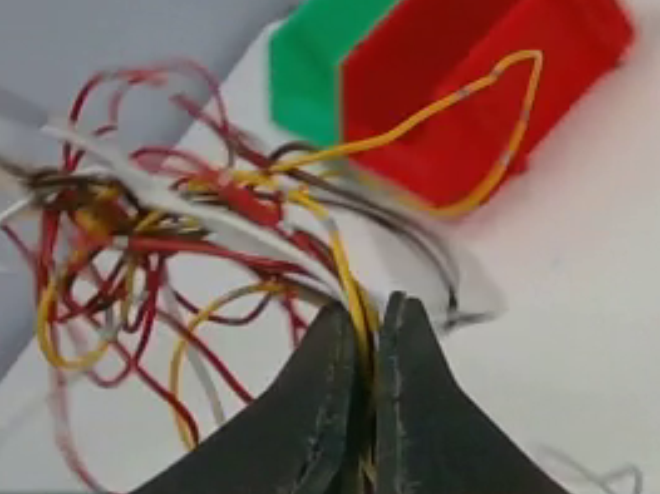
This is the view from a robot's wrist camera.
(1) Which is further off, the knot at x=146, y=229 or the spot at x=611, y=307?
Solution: the spot at x=611, y=307
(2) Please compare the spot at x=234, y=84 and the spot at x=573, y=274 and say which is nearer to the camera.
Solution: the spot at x=573, y=274
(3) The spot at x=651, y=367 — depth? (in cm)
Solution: about 40.3 centimeters
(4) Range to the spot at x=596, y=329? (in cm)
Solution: about 43.4 centimeters
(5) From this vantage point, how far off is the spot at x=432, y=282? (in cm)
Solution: about 52.8 centimeters
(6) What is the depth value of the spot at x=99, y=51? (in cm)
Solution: about 92.1 centimeters
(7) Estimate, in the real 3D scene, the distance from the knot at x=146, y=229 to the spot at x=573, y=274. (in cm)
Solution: about 31.3 centimeters
